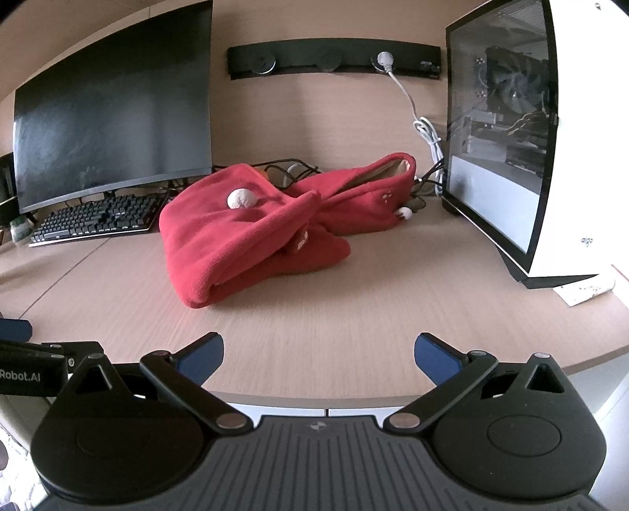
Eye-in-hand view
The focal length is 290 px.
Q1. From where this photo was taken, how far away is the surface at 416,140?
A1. 0.52 m

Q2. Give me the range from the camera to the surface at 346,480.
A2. 0.04 m

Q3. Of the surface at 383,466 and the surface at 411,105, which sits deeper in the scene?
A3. the surface at 411,105

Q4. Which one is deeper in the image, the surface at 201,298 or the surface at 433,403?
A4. the surface at 201,298

